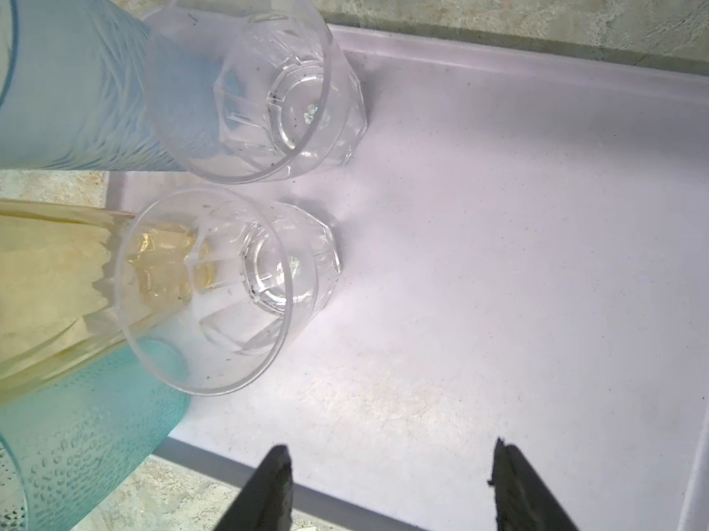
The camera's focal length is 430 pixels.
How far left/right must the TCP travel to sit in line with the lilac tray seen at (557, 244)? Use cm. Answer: 9.3cm right
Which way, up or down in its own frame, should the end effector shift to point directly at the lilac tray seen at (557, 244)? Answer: down
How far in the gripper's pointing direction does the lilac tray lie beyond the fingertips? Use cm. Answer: approx. 14.2cm
